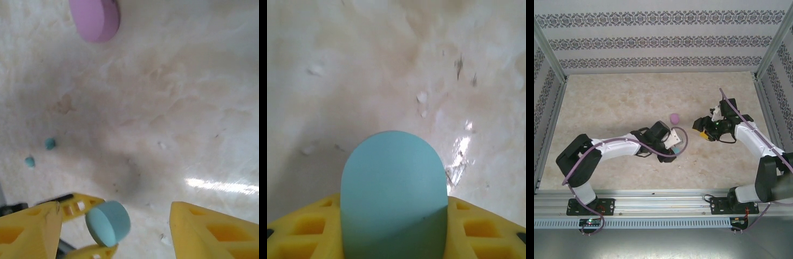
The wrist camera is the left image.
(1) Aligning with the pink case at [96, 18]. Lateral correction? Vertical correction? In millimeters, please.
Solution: left by 16 mm; up by 81 mm
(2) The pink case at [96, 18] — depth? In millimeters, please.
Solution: about 188 mm
